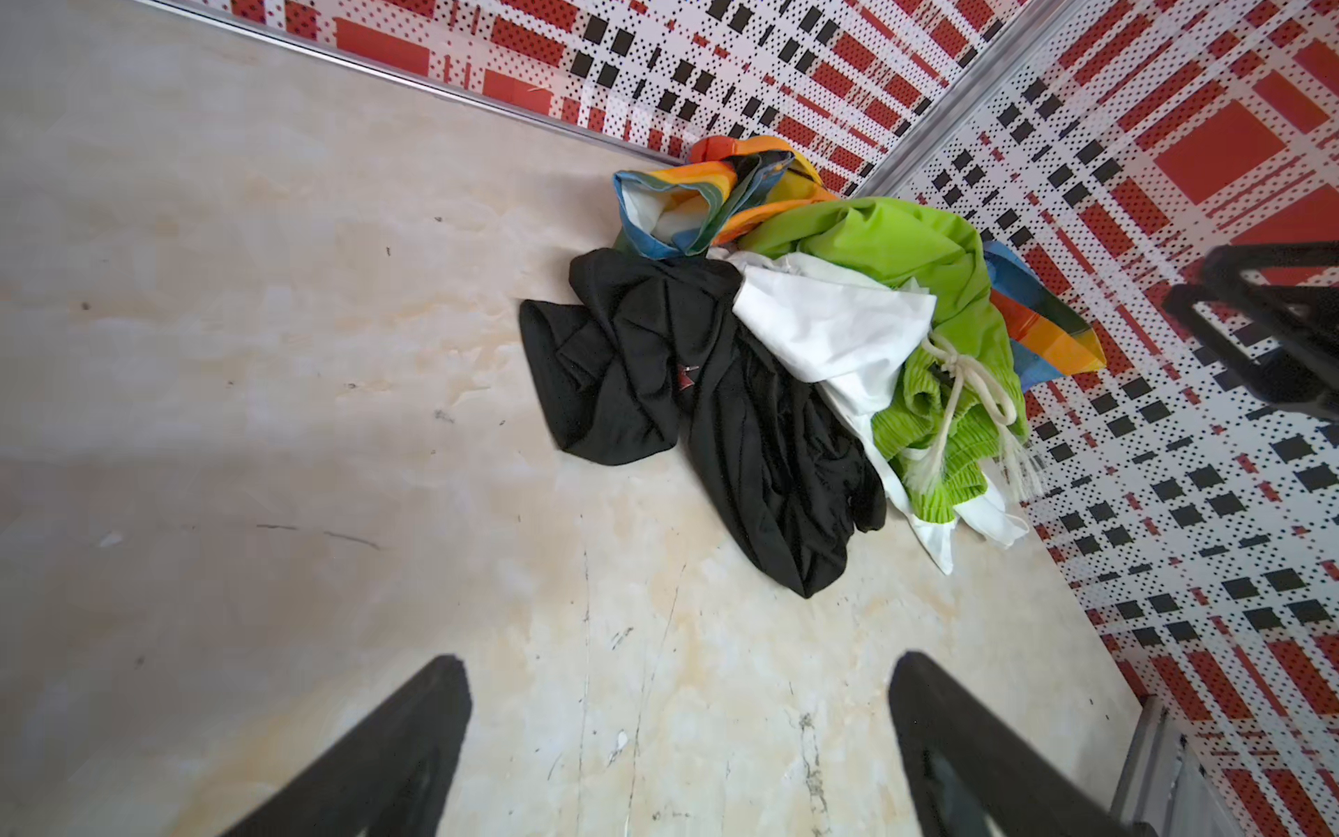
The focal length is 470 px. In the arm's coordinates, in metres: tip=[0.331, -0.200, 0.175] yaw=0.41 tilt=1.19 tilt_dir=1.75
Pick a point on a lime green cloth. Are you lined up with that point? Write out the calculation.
Lime green cloth: pixel (895, 239)
Spot straight below the gripper: (490, 755)
Offset right in the image: about 0.196 m
Offset up in the image: about 0.298 m
Image right, in the arm's axes = (cos(yaw), sin(yaw)) = (cos(0.41), sin(0.41)) = (0.917, 0.399)
Image up, in the arm's axes = (-sin(yaw), cos(yaw)) = (-0.399, 0.917)
Move = offset right * image right + offset up * image up = 0.196 * (0.917, 0.399) + 0.298 * (-0.399, 0.917) = (0.061, 0.351) m
New position = tip + move = (0.331, -0.200) + (0.061, 0.351) = (0.392, 0.151) m
Length of the move = sqrt(0.061^2 + 0.351^2) = 0.356 m
Lined up (within 0.02 m)? 0.356 >= 0.02, so no
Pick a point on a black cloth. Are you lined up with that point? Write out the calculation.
Black cloth: pixel (644, 356)
Spot straight below the gripper: (490, 755)
Offset right in the image: about 0.045 m
Offset up in the image: about 0.212 m
Image right, in the arm's axes = (cos(yaw), sin(yaw)) = (cos(0.41), sin(0.41)) = (0.917, 0.399)
Image up, in the arm's axes = (-sin(yaw), cos(yaw)) = (-0.399, 0.917)
Move = offset right * image right + offset up * image up = 0.045 * (0.917, 0.399) + 0.212 * (-0.399, 0.917) = (-0.043, 0.212) m
New position = tip + move = (0.331, -0.200) + (-0.043, 0.212) = (0.288, 0.012) m
Length of the move = sqrt((-0.043)^2 + 0.212^2) = 0.216 m
Lined up (within 0.02 m)? 0.216 >= 0.02, so no
